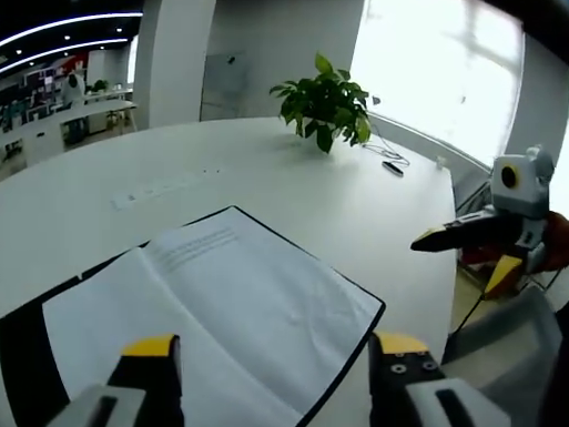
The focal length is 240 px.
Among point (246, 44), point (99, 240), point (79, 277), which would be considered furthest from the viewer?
point (246, 44)

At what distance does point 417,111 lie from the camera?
1931 millimetres

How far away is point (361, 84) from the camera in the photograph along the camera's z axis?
2.15 meters

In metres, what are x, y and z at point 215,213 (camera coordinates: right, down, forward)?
(-0.125, -0.001, 0.414)

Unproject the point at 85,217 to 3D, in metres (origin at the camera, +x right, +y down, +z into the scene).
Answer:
(-0.373, 0.000, 0.324)

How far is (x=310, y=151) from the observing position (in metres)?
0.88

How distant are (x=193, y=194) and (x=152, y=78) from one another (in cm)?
245.9

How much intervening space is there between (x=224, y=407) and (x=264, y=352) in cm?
7.2

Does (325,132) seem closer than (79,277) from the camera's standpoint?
No

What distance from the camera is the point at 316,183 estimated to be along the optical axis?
611mm

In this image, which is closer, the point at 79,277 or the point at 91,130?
the point at 79,277

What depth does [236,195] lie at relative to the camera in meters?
0.48

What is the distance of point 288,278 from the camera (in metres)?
0.30

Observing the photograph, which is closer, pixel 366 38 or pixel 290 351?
pixel 290 351

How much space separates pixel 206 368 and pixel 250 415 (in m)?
0.06

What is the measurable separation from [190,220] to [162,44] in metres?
2.65

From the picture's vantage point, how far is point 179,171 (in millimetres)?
537

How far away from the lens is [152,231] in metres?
0.34

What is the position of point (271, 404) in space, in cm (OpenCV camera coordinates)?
(-1.0, 17.1, 15.8)

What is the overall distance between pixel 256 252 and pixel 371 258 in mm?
197

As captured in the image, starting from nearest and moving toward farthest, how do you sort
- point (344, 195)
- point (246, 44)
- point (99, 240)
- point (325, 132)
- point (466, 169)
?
point (99, 240) → point (344, 195) → point (325, 132) → point (466, 169) → point (246, 44)

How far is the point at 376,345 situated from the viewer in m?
0.09

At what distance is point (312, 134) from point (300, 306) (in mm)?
686
